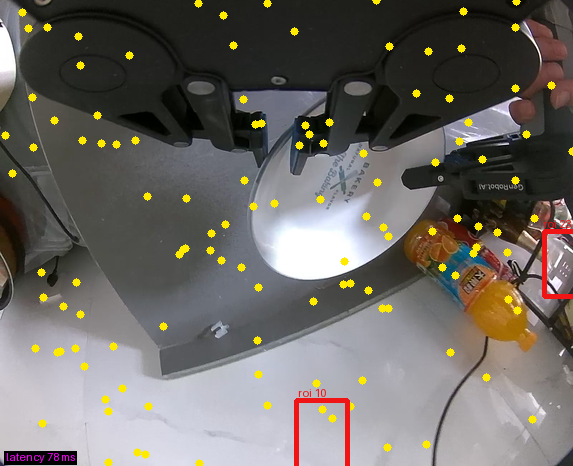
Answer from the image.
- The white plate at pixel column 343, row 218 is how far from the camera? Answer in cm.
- 21.2 cm
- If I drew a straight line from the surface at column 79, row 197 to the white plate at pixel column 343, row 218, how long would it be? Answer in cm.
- 24.7 cm
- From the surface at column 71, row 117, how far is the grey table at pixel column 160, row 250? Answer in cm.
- 16.9 cm
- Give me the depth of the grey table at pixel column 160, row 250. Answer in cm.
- 27.1 cm
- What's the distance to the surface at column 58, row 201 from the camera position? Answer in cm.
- 38.9 cm
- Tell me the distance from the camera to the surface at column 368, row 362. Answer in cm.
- 32.5 cm
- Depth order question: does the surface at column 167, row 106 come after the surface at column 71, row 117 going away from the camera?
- No
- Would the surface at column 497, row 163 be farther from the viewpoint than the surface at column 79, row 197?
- No
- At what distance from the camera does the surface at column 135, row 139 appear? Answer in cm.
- 20.3 cm
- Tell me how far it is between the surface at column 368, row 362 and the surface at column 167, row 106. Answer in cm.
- 37.8 cm
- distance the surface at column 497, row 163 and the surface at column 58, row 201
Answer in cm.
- 63.7 cm
